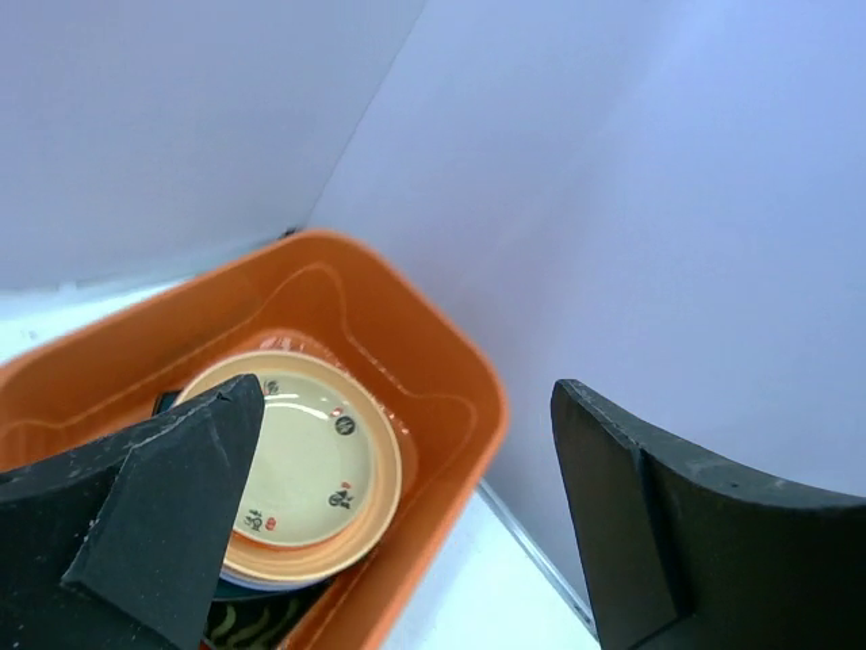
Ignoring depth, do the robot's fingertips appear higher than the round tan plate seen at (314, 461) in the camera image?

yes

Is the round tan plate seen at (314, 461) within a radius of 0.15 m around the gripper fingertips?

no

